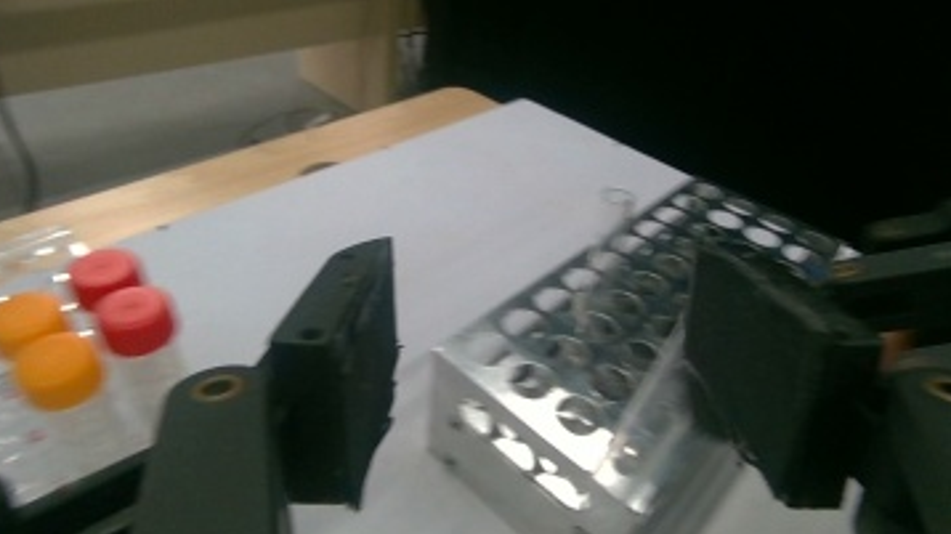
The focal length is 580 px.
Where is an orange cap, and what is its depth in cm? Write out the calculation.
Position in the image: (59, 373)
Edge pixels: (42, 337), (76, 404)
Apparent size = √((76 − 42)² + (404 − 337)²) = 75 px
Physical size ≈ 2.1 cm
Depth = focal length × physical size / apparent size = 580 × 2.1 / 75 = 16.2 cm
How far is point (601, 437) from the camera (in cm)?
21.7
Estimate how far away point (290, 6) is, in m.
1.543
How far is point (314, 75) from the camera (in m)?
2.191
